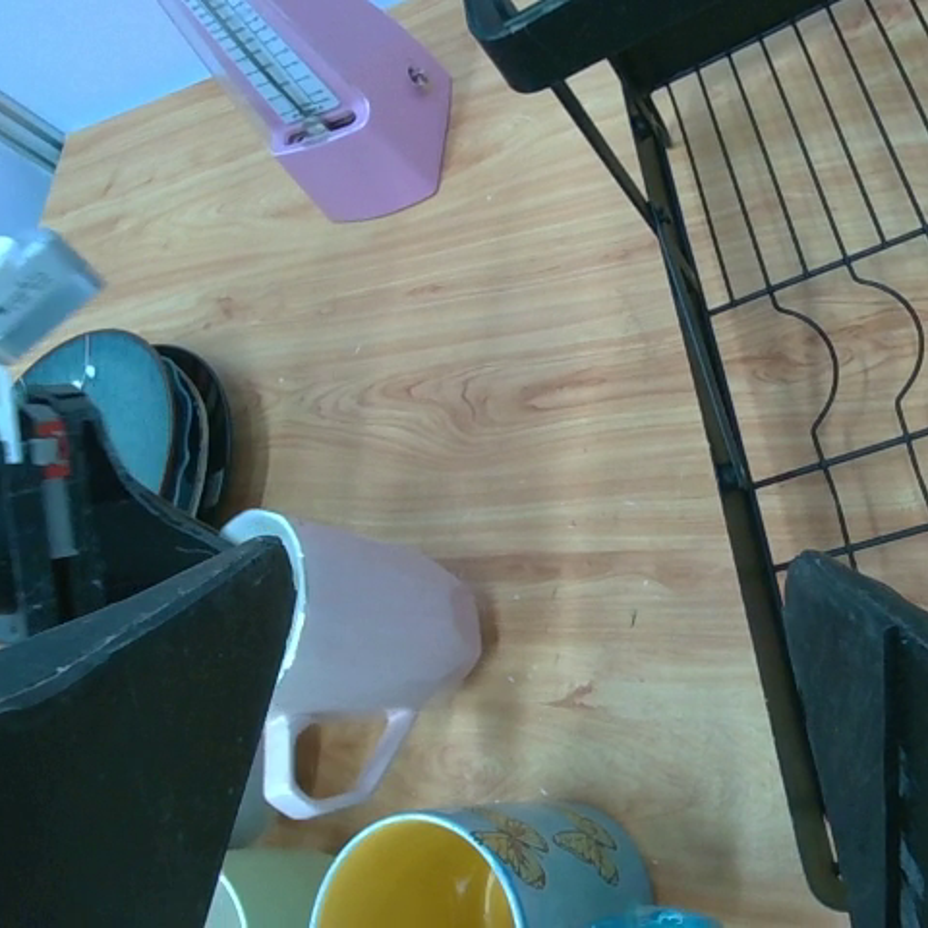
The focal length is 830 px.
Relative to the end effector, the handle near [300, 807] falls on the left.
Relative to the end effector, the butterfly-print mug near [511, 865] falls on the left.
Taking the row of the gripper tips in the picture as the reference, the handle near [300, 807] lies below it.
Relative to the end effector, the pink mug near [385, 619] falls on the left.
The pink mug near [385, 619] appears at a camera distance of 34.2cm.
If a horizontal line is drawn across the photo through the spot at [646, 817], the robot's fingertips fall above it.
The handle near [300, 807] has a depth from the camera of 32.1cm.
